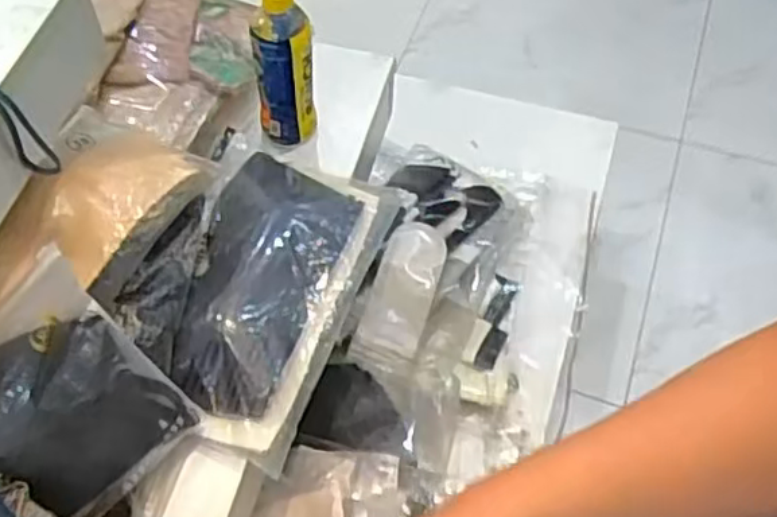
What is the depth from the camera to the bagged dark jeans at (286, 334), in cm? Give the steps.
Edge pixels: (330, 174), (208, 442)
Real span parallel to the image plane ≈ 29.7 cm
Apparent span = √((330 - 208)² + (442 - 174)²) = 294 px
Focal length ≈ 840 px
Distance = focal length · real span / apparent span = 840 · 29.7 / 294 = 84.9 cm
